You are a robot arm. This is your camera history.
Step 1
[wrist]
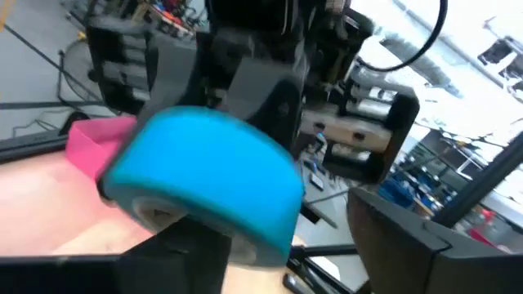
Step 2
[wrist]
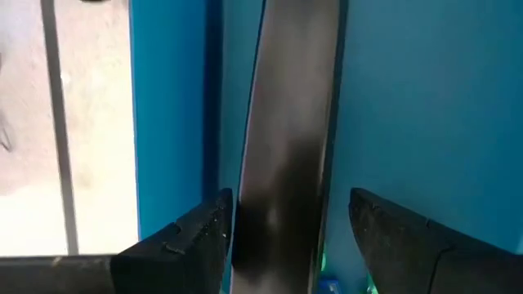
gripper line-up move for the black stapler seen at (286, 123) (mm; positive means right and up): [-2, +31]
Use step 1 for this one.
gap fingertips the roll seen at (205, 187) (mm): 48
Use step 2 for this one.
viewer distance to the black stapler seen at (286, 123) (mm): 99
